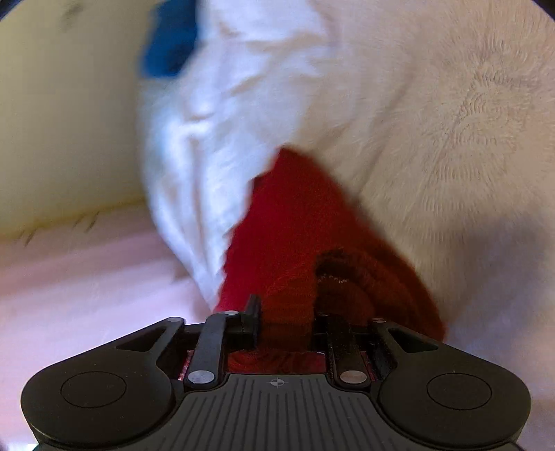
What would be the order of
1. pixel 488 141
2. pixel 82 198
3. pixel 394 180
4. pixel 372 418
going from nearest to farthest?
pixel 372 418 → pixel 488 141 → pixel 394 180 → pixel 82 198

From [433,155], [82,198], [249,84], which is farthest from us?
[82,198]

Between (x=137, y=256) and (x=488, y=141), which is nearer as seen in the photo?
(x=488, y=141)

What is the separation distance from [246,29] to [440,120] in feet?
0.97

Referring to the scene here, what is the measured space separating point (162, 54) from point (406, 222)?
52.3 centimetres

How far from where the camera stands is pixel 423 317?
6.99 inches

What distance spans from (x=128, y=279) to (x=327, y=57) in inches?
44.07

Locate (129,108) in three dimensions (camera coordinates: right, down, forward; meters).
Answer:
(-0.698, -0.611, 0.941)

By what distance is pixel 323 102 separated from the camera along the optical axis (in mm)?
216

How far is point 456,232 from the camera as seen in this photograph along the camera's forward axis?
155mm

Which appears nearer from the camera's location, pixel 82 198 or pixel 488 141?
pixel 488 141

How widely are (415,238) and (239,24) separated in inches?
14.71

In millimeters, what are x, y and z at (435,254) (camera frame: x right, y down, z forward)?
(119, 11, 171)

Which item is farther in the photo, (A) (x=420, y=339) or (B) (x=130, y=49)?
(B) (x=130, y=49)

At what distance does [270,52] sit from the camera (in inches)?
9.84

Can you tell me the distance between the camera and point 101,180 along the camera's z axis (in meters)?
1.08

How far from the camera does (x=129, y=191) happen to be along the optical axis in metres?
1.23

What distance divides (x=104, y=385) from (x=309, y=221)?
0.20 m

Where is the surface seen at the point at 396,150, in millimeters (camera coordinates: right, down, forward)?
(93, -70, 179)

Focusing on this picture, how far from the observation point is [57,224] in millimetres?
1033

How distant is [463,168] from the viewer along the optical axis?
14.1cm

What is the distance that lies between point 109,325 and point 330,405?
1113 millimetres

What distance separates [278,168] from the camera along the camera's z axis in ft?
0.84
